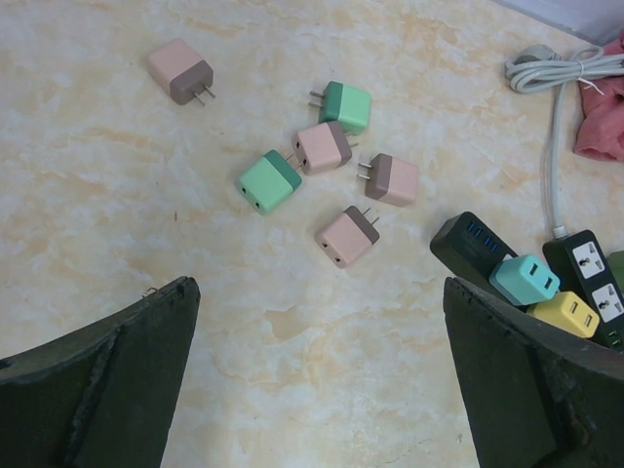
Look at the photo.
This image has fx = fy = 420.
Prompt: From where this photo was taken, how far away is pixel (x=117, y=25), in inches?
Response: 16 inches

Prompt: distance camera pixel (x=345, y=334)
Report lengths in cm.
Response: 39 centimetres

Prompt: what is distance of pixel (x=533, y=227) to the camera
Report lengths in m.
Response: 0.48 metres

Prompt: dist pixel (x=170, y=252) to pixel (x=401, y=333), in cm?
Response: 23 centimetres

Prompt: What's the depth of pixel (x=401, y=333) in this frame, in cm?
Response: 40 centimetres

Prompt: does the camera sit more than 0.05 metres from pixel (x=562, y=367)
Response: Yes

